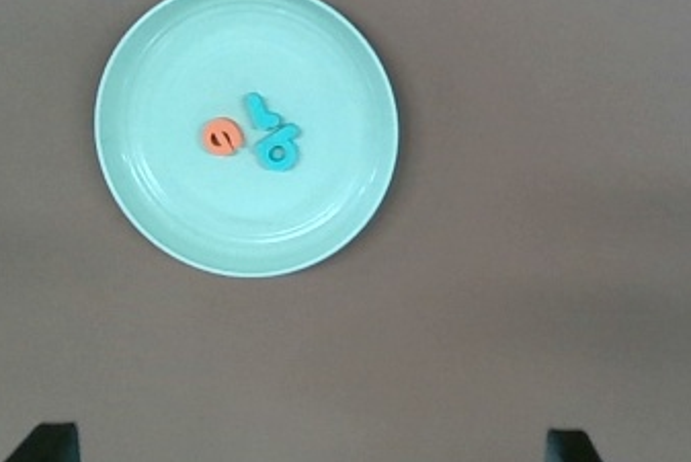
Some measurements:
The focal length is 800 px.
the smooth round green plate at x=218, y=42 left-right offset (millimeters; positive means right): -87
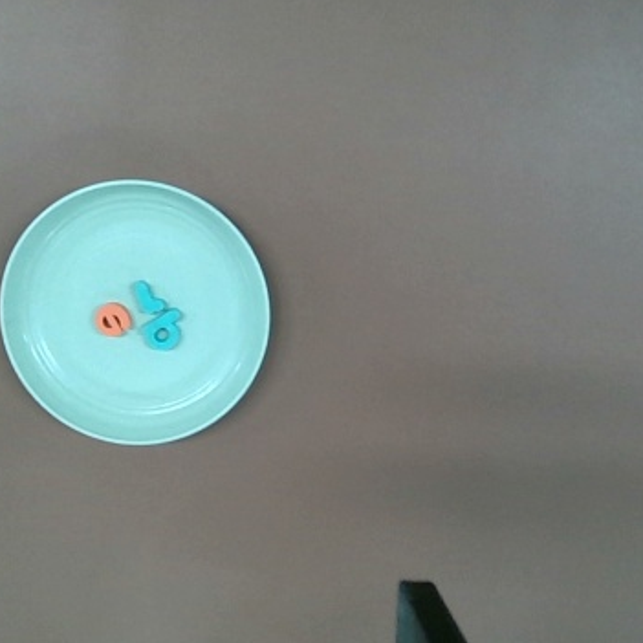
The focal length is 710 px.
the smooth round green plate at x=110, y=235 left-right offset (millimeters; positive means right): -83
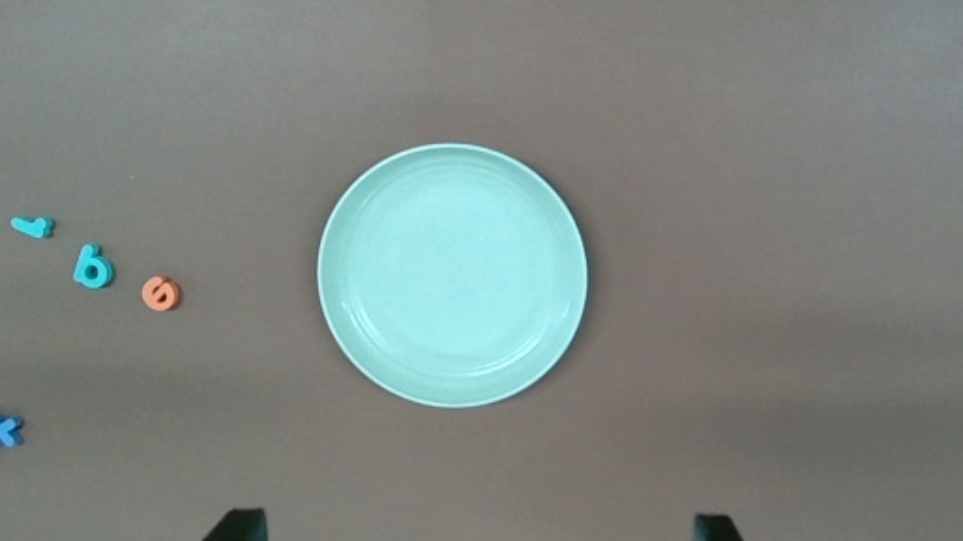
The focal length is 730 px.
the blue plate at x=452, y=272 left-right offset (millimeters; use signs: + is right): -48
